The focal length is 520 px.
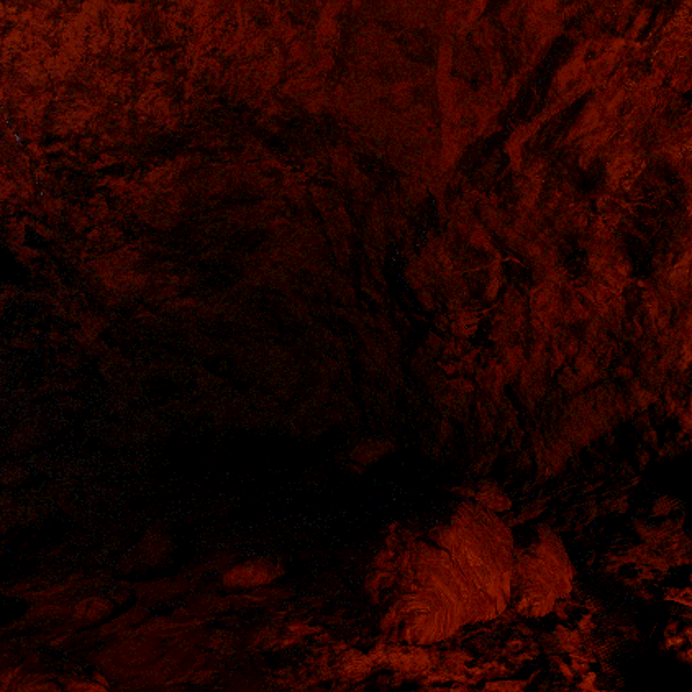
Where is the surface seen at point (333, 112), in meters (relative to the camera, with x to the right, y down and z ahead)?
(-0.04, -0.92, 2.07)

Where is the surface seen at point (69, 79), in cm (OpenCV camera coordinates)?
(-107, -105, 218)

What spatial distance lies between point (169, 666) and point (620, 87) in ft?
6.63

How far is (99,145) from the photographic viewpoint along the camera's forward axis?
7.41 ft

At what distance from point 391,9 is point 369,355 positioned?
4.35 feet

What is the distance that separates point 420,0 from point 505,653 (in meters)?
2.01

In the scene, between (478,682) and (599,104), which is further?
(599,104)

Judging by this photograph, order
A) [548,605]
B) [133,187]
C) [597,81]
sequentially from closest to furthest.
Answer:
[548,605], [597,81], [133,187]

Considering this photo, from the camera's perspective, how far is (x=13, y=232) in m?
2.66

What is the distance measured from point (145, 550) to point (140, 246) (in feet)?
4.22

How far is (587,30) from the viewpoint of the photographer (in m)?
1.64

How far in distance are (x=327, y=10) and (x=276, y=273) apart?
3.44 ft

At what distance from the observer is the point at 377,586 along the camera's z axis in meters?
1.16

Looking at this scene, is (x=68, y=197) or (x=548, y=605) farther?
(x=68, y=197)

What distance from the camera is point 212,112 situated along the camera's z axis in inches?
83.5

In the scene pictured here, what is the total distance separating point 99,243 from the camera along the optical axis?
2.42 meters

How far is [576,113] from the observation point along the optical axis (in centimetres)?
170

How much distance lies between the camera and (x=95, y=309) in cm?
258

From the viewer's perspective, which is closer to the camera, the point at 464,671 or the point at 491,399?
the point at 464,671

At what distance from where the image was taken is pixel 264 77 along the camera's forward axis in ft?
6.82

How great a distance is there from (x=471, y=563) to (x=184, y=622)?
0.67 meters

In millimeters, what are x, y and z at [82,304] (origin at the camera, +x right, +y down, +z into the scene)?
(-1239, -205, 2658)

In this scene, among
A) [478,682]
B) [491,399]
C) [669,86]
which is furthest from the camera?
[491,399]
